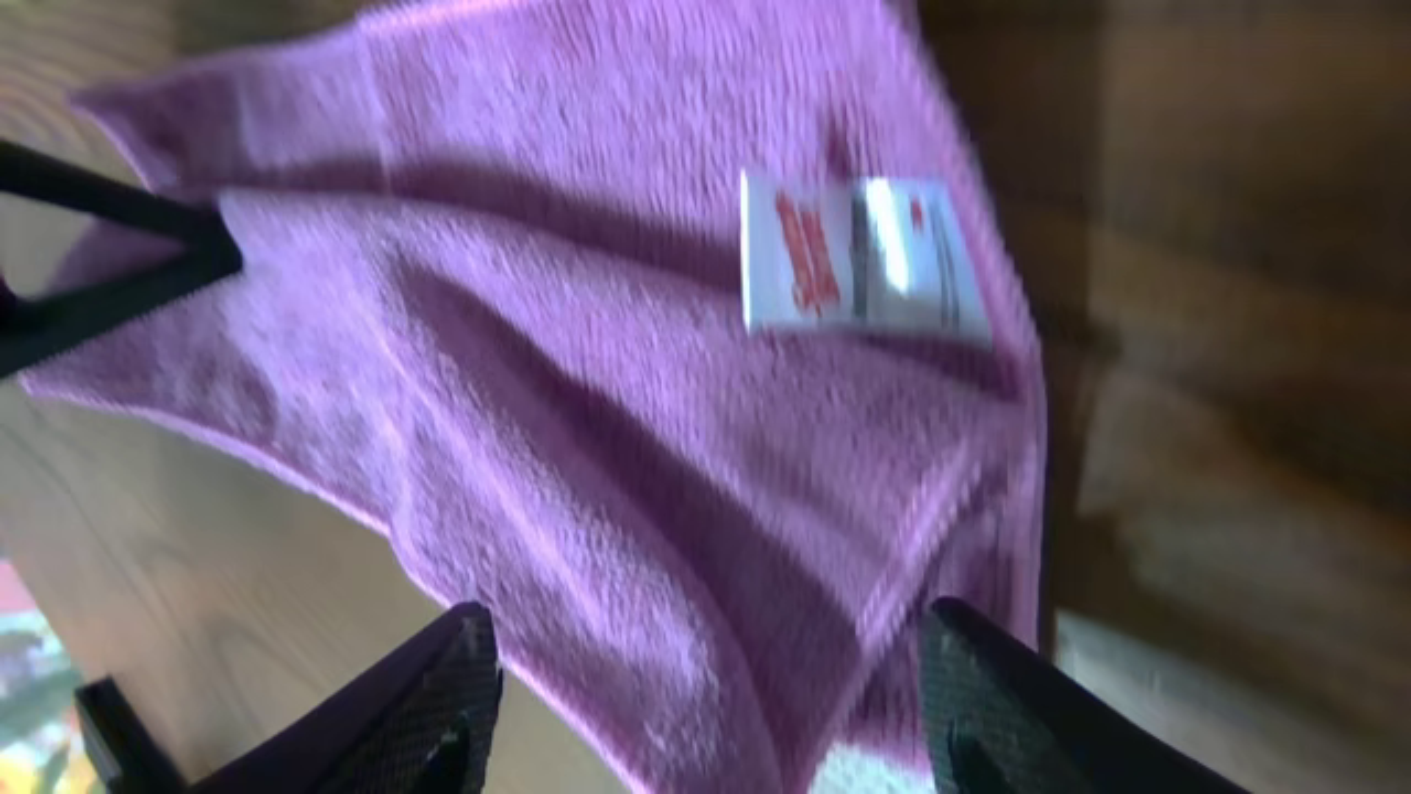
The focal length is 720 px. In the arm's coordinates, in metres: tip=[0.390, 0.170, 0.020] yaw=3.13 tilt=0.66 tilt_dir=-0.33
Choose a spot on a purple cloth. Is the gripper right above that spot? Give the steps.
Purple cloth: at (702, 495)
Spot straight below the gripper: (790, 584)
Error right in the image ≈ -0.017 m
Error up in the image ≈ 0.011 m
Image right, in the arm's axes = (cos(yaw), sin(yaw)) = (cos(3.13), sin(3.13)) = (-1.000, 0.012)
Image up, in the arm's axes = (-sin(yaw), cos(yaw)) = (-0.012, -1.000)
Move = error right * image right + error up * image up = -0.017 * (-1.000, 0.012) + 0.011 * (-0.012, -1.000) = (0.017, -0.011) m
New position = tip + move = (0.390, 0.170) + (0.017, -0.011) = (0.407, 0.159) m
Distance to move = sqrt(0.017^2 + (-0.011)^2) = 0.02025 m
Lined up (within 0.02 m)? 0.02025 >= 0.02, so no
